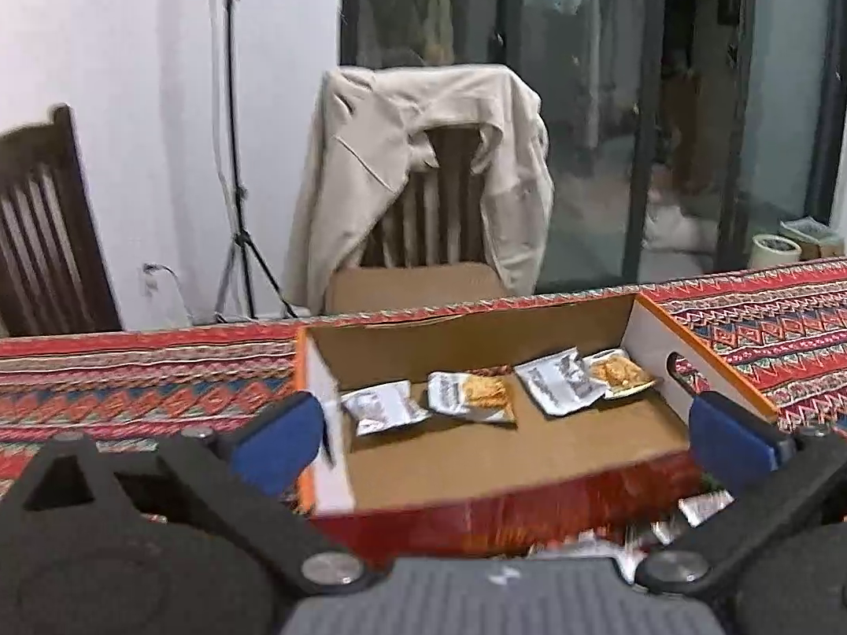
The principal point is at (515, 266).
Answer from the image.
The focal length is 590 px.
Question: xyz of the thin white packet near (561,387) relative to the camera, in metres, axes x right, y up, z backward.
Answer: (0.049, -0.119, -0.512)

